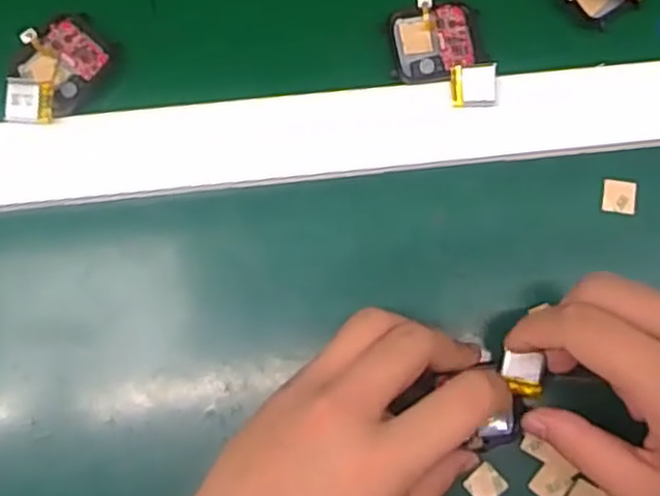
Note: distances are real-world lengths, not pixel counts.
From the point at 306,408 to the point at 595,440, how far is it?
0.12m

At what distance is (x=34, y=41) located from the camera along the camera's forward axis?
355 mm

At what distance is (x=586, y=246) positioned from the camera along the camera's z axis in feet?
1.11

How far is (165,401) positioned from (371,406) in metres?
0.11

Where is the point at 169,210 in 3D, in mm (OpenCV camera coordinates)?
(-74, -17, 345)

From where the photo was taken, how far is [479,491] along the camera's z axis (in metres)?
0.32

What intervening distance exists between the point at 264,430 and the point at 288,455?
19 millimetres

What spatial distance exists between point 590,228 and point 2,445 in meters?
0.29

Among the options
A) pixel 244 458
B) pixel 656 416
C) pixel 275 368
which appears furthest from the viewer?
pixel 275 368

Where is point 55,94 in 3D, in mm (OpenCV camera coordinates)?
(-125, -70, 350)

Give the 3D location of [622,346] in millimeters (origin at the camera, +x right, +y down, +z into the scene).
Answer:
(107, 36, 253)

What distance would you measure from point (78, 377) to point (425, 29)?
231 millimetres

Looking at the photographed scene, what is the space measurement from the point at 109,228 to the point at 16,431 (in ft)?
0.33

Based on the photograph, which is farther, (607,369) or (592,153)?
(592,153)

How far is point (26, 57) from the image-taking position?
356mm

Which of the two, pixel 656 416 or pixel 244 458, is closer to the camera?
pixel 656 416

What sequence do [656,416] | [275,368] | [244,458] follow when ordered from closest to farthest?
[656,416] < [244,458] < [275,368]

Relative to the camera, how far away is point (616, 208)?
1.102ft

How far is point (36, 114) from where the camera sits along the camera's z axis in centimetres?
34.4

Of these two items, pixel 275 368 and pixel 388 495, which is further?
pixel 275 368

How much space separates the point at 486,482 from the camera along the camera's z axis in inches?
12.56

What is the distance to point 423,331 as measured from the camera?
11.29 inches

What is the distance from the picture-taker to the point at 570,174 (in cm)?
33.8
